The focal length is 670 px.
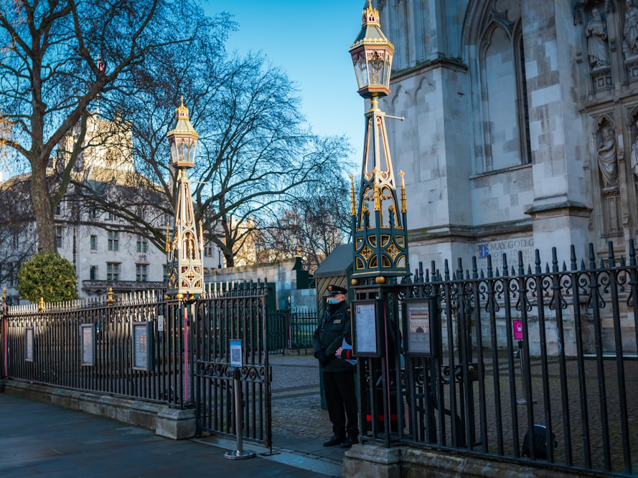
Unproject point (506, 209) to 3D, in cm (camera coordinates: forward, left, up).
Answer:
(1927, -536, 84)

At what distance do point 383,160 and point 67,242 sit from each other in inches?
2824

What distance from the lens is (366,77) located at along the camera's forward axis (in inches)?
296

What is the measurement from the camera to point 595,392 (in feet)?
36.6

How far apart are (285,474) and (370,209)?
2979 millimetres

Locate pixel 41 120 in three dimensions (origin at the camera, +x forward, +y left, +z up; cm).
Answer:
(2201, 908, 390)

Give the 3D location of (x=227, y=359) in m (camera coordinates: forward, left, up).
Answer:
(9.30, 1.26, -1.67)

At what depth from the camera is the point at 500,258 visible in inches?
754

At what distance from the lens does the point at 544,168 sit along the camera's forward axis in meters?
17.5

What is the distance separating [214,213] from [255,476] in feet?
84.4

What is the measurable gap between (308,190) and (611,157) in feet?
54.9

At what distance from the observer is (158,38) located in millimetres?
23153

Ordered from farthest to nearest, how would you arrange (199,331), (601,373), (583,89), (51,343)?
(583,89) > (51,343) > (199,331) > (601,373)

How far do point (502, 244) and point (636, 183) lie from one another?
3929 millimetres

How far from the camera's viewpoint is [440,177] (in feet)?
65.0

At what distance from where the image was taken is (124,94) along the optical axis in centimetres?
2240

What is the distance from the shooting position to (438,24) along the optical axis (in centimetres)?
2028

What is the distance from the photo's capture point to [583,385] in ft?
17.0

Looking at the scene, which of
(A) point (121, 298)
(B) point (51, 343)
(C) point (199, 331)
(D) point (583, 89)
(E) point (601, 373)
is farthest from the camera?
(D) point (583, 89)

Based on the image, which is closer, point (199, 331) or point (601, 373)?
point (601, 373)

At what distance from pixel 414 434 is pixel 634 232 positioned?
1231cm

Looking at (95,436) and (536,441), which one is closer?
(536,441)

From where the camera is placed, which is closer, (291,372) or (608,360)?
(608,360)
